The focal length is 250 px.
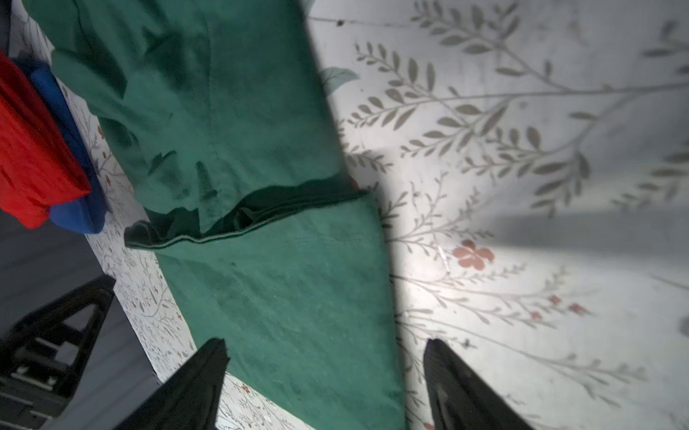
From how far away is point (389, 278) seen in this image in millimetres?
132

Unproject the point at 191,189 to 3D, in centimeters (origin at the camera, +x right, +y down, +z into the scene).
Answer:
(-11.5, -1.8, 18.1)

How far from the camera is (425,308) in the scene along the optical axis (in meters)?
0.139

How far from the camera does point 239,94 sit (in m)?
0.132

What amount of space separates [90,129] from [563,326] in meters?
0.474

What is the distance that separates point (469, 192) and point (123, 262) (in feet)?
1.861

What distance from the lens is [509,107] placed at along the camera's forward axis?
9.1 cm

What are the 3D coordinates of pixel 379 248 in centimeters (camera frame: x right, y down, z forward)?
(1.6, 1.5, 12.3)

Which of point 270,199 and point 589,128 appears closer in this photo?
point 589,128

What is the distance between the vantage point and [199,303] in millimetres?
255

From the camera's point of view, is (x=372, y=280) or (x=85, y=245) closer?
(x=372, y=280)

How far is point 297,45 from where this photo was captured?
113 millimetres

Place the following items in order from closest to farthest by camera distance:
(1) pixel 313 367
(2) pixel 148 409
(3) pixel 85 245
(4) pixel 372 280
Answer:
(2) pixel 148 409 < (4) pixel 372 280 < (1) pixel 313 367 < (3) pixel 85 245

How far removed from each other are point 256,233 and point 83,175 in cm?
36.5

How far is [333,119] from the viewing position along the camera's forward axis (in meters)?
0.126

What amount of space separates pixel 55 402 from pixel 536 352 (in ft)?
1.078

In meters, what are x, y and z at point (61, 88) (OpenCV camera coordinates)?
(-0.369, -0.156, 0.298)

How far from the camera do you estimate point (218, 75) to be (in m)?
0.133

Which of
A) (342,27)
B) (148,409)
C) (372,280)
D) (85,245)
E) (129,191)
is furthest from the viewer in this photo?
(85,245)

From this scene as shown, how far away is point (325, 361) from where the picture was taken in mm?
174

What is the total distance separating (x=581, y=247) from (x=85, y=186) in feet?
1.652

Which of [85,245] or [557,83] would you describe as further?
[85,245]

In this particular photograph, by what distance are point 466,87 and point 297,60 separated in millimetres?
74
